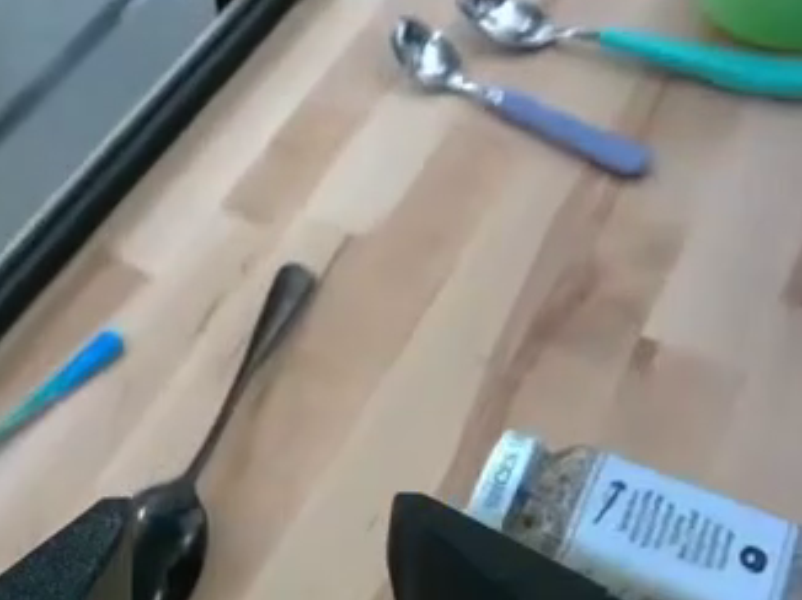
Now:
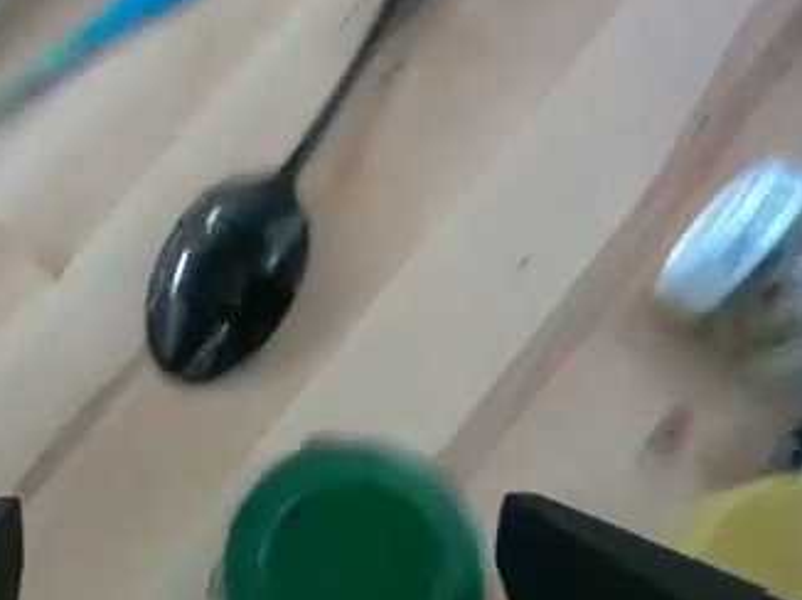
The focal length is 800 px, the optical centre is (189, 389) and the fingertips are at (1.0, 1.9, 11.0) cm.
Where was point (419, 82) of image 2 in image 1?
[279, 402]
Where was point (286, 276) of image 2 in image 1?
[197, 553]
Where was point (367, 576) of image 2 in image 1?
out of view
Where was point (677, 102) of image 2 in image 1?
[462, 394]
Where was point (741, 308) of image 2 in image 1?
[514, 536]
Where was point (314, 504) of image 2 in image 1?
out of view
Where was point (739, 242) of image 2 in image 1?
[492, 493]
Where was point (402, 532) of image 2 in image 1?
out of view
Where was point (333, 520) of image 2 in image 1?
out of view
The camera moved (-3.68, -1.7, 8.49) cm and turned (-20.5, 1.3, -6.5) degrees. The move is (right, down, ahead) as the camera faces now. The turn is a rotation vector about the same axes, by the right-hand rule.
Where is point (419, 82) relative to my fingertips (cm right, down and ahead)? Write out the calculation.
In image 1: (279, 402)
Lens distortion: small
Corrected for the turn = (279, 402) rotated by (20.5, -1.3, 6.5) degrees = (280, 116)
Parallax in x = 280 - 419 = -139 px
Pixels from centre = 280 - 189 = 91 px
Depth = (focal length × move right - pixels from centre × move ahead) / parallax = (800 × (-3.68) - 91 × 8.49) / (-139) = (-2944 - 772.59) / (-139) = -3716.59 / (-139) = 26.7 cm
Right of the camera = (x - centre x) × depth / focal length = (419 - 189) × 26.7 / 800 = 7.7 cm
Down from the camera = (y - centre y) × depth / focal length = (82 - 389) × 26.7 / 800 = -10.2 cm
Offset = (right, down, depth) - fingertips = (7.7, -10.2, 26.7) - (1.0, 1.9, 11.0) = (6.7, -12.1, 15.7) cm
Between the fingers? no
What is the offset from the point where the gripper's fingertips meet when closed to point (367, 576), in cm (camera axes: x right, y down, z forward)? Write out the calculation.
In image 1: out of view, so can't triangulate
Estimated depth ≈ 13.8 cm
Right of the camera = (x - centre x) × depth / focal length = (367 - 189) × 13.8 / 800 = 3.1 cm
Down from the camera = (y - centre y) × depth / focal length = (576 - 389) × 13.8 / 800 = 3.2 cm
Offset = (right, down, depth) - fingertips = (3.1, 3.2, 13.8) - (1.0, 1.9, 11.0) = (2.1, 1.3, 2.8) cm
Between the fingers? no
